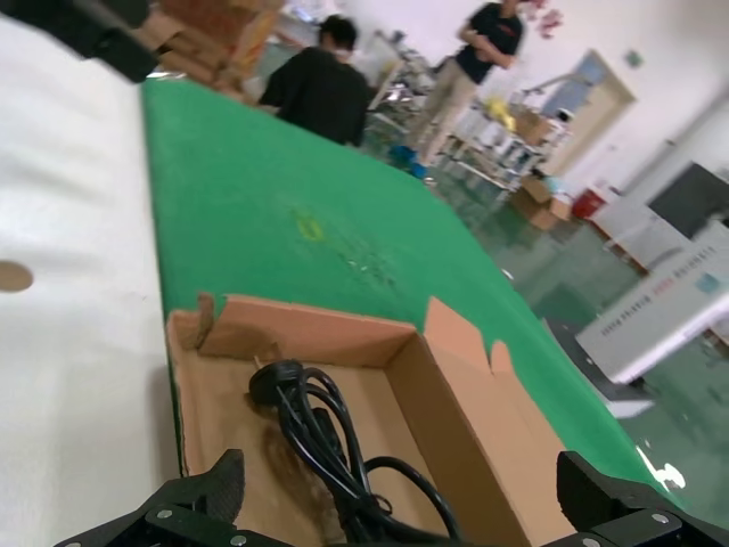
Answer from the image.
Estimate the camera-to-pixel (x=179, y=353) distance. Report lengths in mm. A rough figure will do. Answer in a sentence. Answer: The depth of pixel (x=179, y=353) is 249 mm.
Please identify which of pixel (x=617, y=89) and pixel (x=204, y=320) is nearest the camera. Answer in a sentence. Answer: For pixel (x=617, y=89) versus pixel (x=204, y=320), closer to the camera is pixel (x=204, y=320).
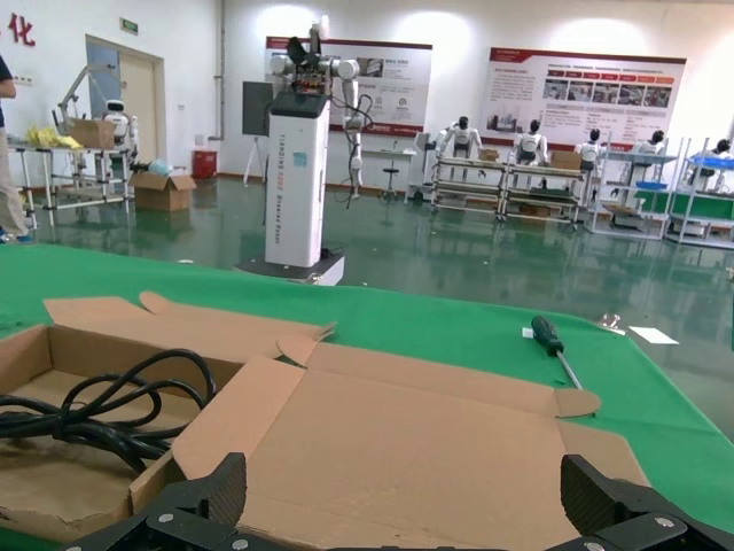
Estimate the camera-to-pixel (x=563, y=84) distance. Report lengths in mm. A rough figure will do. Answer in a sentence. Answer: The depth of pixel (x=563, y=84) is 6194 mm.
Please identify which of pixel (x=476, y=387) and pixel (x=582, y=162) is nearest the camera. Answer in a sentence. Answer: For pixel (x=476, y=387) versus pixel (x=582, y=162), closer to the camera is pixel (x=476, y=387).
